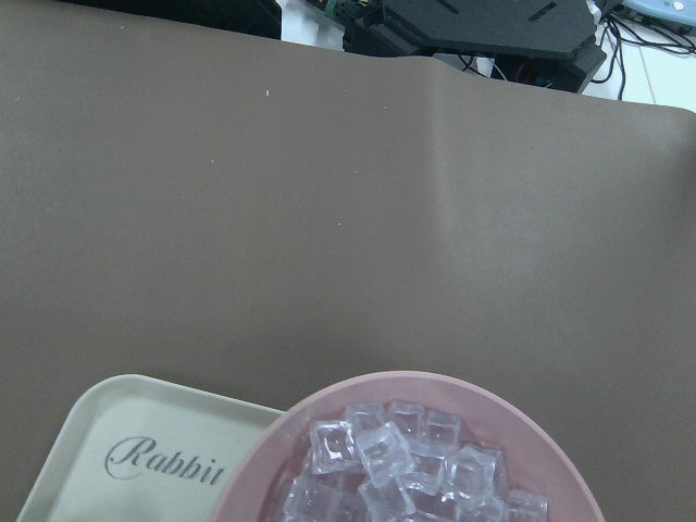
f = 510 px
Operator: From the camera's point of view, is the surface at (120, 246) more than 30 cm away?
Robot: Yes.
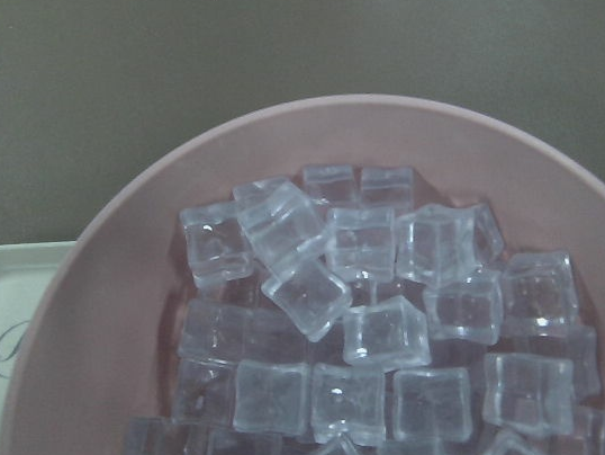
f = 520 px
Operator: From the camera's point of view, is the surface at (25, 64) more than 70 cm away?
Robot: No.
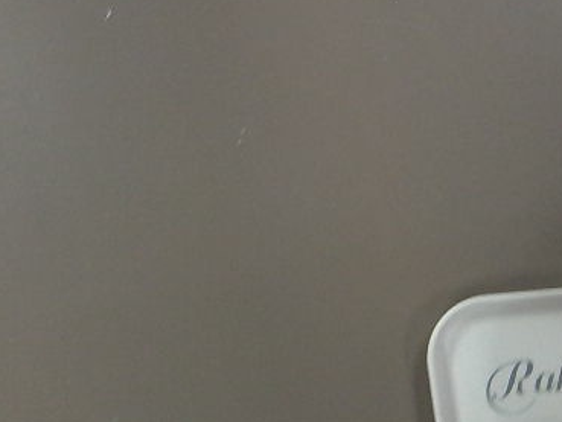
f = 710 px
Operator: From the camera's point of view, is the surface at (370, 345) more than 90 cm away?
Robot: No.
